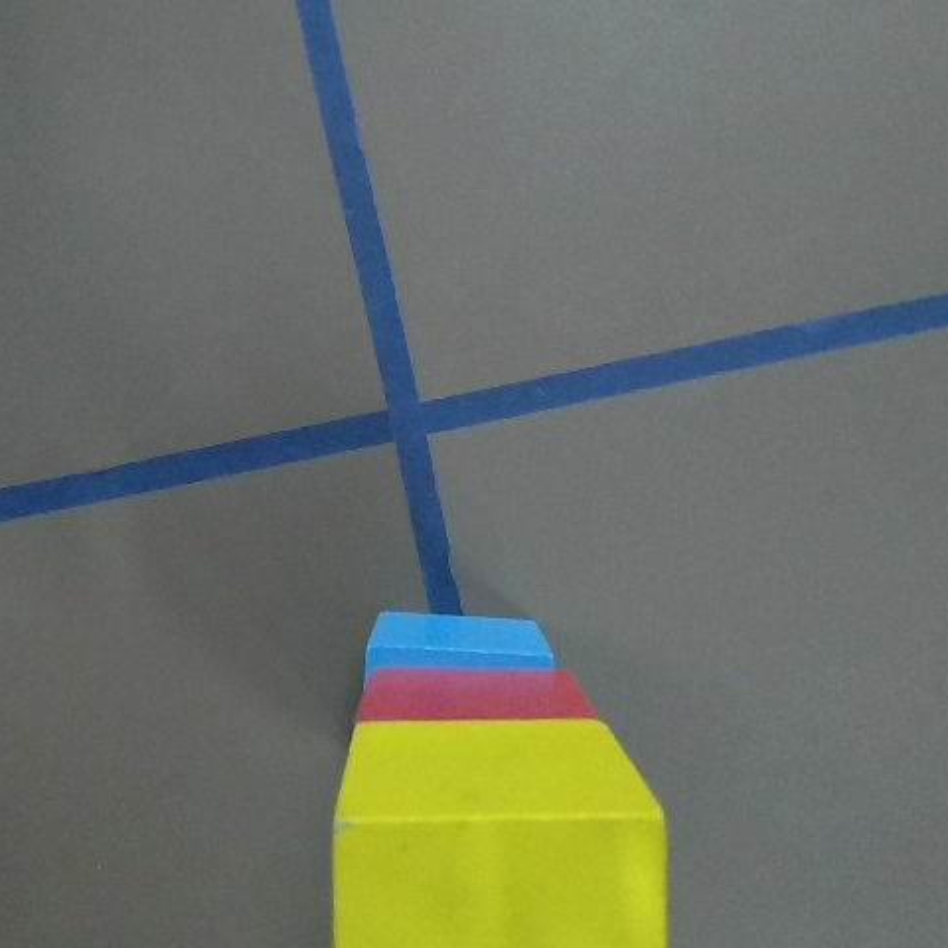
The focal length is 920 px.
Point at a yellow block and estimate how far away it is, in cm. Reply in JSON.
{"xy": [490, 834], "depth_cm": 13.4}
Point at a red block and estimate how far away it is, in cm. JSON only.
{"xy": [397, 692], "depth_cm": 20.0}
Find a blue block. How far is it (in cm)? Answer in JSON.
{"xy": [473, 646], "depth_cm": 23.4}
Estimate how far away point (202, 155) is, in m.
0.279
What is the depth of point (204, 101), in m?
0.278
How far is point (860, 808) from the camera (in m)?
0.283
